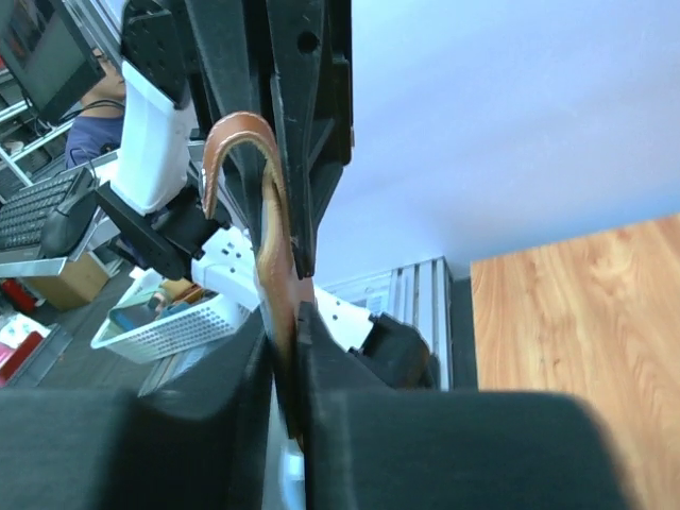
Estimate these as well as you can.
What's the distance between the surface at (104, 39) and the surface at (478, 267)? About 0.638 m
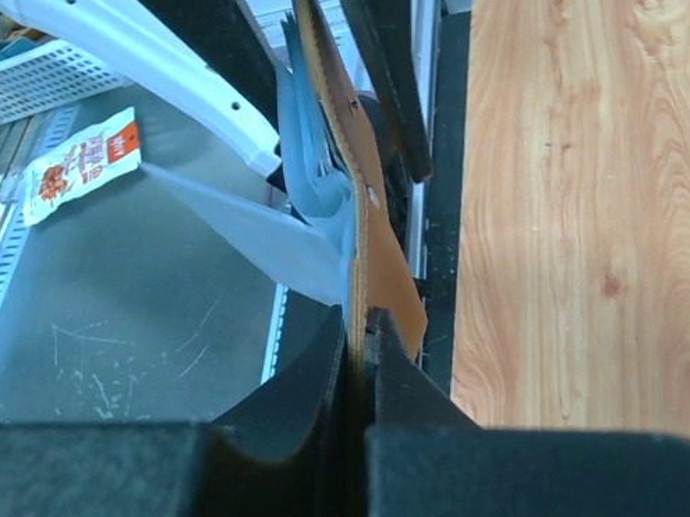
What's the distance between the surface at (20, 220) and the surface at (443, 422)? About 0.746 m
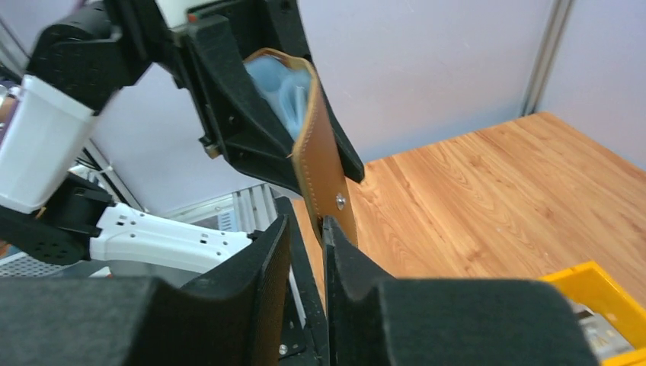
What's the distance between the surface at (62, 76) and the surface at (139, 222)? About 0.221 m
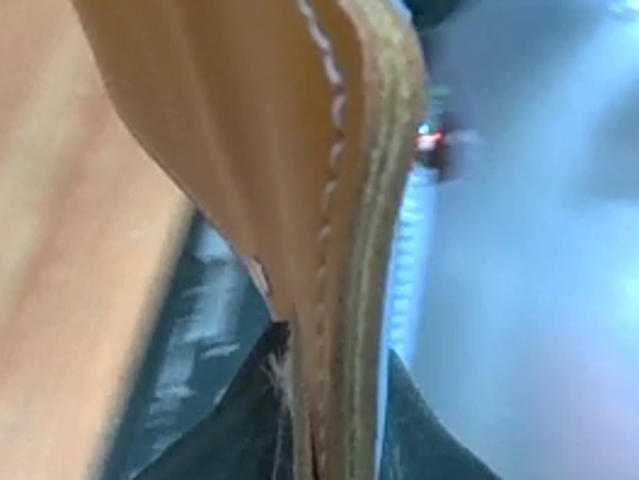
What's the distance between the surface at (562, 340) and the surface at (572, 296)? About 0.039 m
